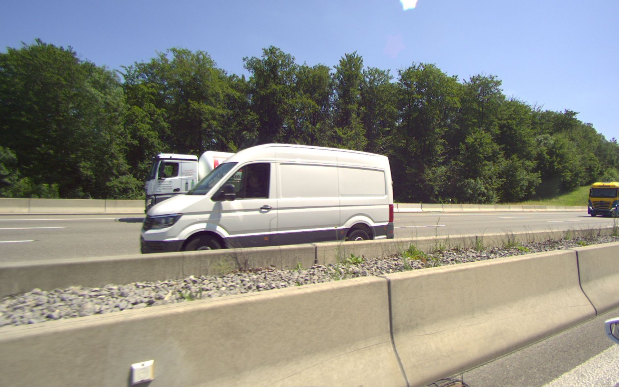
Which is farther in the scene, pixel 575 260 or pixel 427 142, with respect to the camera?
pixel 427 142

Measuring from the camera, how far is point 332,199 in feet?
23.9

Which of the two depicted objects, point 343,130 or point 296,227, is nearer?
point 296,227

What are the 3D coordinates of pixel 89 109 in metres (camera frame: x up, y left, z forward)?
(10.06, 26.82, 38.35)

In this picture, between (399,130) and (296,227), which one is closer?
(296,227)

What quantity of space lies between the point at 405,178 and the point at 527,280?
5.07 metres

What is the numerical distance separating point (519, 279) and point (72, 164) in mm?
52247

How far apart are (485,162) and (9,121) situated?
261 ft

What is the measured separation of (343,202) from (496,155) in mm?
82198

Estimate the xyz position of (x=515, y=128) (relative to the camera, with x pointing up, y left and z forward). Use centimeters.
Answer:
(1439, -4559, 7094)

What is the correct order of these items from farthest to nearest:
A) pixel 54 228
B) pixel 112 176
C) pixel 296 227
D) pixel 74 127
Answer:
pixel 74 127, pixel 112 176, pixel 54 228, pixel 296 227

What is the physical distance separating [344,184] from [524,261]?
4363 millimetres

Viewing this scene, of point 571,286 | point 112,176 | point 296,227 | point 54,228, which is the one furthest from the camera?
point 112,176

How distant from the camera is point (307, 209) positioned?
6.98m

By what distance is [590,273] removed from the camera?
474 centimetres

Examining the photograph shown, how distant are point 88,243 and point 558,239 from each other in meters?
11.4

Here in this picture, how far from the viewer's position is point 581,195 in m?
73.3

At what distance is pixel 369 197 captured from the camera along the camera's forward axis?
7.87m

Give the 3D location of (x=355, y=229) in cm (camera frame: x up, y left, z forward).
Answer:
(-76, -104, 763)

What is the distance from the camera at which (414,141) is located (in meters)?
63.2

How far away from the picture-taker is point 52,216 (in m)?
14.9

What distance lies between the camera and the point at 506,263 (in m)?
3.54

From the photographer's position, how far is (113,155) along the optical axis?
3897 cm
